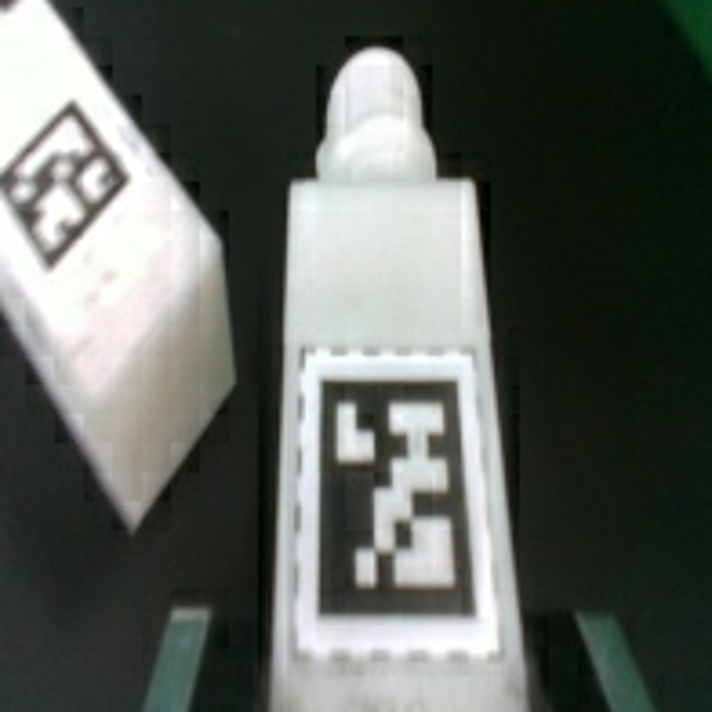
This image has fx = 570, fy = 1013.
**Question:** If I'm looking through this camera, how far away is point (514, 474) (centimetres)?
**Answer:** 13.8

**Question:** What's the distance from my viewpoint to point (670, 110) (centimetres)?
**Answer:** 18.2

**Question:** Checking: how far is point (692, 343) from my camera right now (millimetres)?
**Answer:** 154

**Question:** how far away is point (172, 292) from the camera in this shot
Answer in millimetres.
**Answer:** 112

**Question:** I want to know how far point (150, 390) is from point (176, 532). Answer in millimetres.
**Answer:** 23

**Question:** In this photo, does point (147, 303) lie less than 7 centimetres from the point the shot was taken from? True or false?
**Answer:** false

